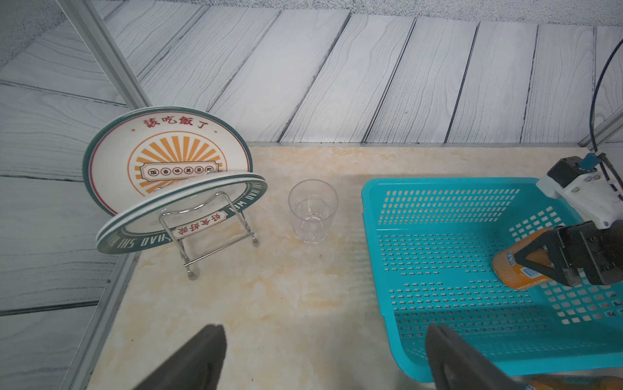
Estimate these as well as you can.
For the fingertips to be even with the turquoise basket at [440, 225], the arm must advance 306 mm.
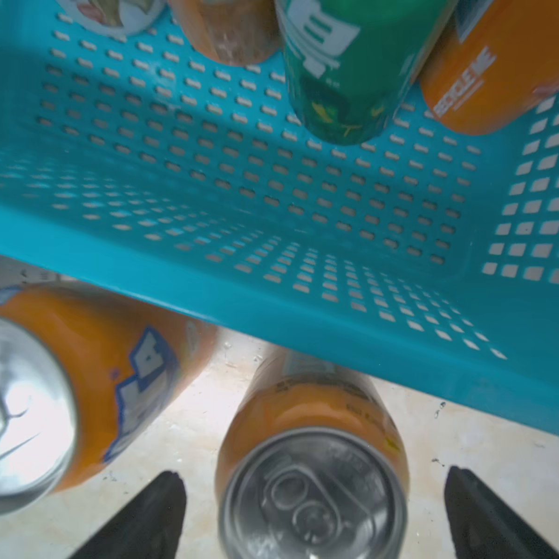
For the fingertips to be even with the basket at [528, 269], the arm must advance 81 mm.
